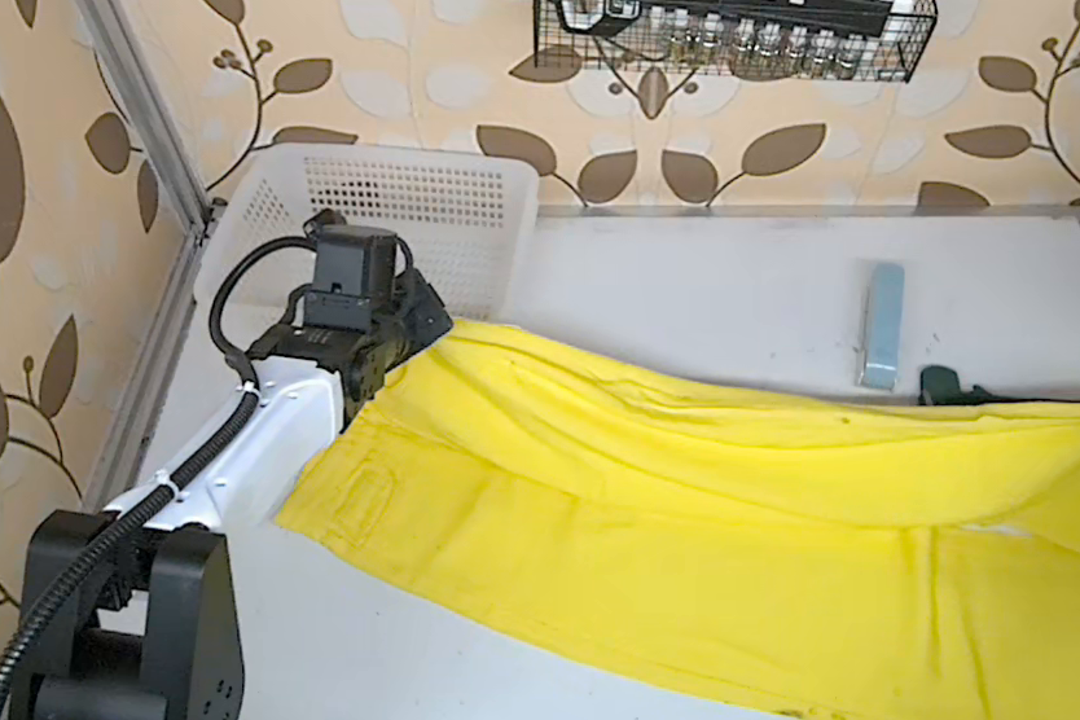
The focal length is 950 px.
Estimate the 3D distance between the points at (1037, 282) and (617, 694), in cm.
71.8
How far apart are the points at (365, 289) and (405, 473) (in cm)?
33.2
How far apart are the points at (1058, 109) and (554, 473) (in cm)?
74.2
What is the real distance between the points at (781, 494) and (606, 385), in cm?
20.9
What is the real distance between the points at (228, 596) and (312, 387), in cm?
16.0
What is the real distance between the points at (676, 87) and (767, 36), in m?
0.231
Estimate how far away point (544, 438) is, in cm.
95.2
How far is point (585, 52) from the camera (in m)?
1.109
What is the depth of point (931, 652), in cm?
87.3
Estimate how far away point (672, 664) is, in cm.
86.2
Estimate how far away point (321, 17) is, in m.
1.049
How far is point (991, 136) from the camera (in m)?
1.175
